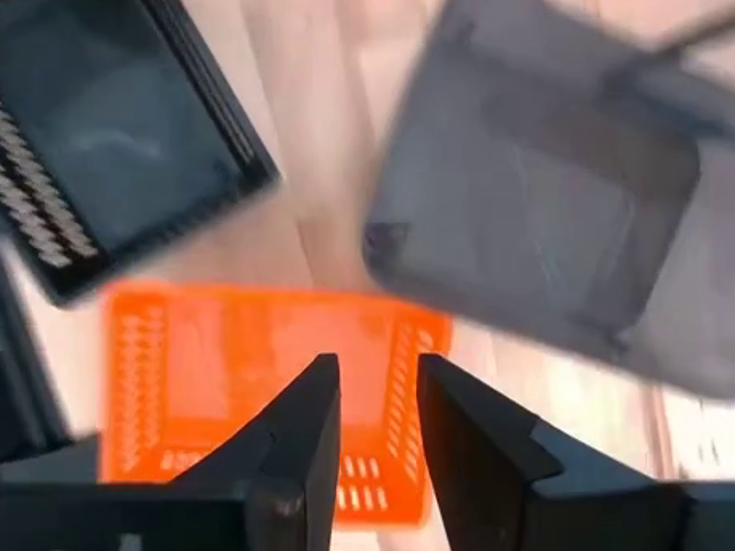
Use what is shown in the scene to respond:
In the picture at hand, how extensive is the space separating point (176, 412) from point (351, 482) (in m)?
0.10

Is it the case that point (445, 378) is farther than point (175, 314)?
No

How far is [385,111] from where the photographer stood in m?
0.28

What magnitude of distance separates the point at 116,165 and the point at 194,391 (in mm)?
126

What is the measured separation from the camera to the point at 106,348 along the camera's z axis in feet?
0.71

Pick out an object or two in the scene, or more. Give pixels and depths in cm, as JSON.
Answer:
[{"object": "orange slotted basket", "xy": [212, 385], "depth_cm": 28.1}]

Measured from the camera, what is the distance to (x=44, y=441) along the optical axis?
0.27 m

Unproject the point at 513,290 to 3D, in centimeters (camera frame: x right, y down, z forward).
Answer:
(8.2, 0.9, 30.0)

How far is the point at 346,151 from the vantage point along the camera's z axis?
0.28 metres

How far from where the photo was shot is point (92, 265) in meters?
0.25

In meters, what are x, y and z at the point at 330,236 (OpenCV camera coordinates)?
(-0.020, -0.021, 0.281)

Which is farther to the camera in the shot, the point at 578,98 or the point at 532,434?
the point at 578,98

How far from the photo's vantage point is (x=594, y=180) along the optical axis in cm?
29.8

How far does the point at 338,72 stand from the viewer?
0.27 meters

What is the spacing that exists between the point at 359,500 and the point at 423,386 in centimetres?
18.8

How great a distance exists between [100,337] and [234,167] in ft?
0.38

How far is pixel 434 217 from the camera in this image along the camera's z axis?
28.8 cm

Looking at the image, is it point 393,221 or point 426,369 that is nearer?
point 426,369
